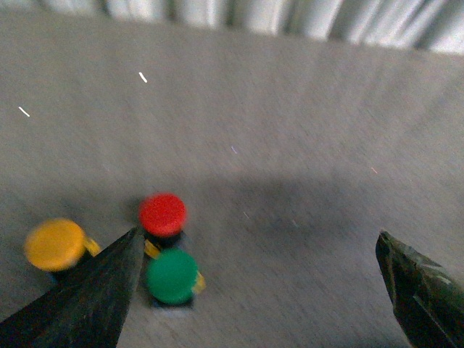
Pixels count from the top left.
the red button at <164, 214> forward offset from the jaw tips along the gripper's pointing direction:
0.119 m
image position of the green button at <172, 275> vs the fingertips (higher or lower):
lower
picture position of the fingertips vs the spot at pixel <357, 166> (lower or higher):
lower
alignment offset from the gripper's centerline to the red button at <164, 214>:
left 0.066 m, down 0.079 m
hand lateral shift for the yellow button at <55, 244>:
left 0.135 m
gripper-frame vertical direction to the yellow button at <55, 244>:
down
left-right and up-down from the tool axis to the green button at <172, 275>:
left 0.053 m, down 0.105 m
